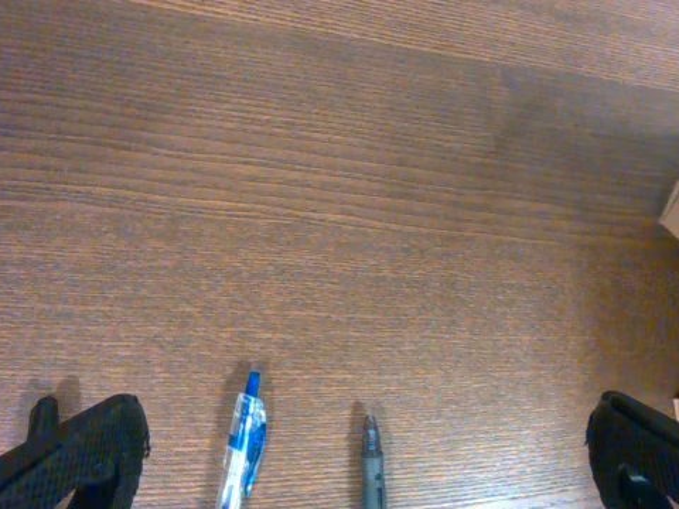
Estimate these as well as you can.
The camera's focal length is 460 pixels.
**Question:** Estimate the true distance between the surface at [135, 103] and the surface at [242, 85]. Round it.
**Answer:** 5 centimetres

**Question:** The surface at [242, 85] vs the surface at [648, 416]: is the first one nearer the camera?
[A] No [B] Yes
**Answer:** [A] No

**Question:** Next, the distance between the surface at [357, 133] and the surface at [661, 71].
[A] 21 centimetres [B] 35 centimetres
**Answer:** [A] 21 centimetres

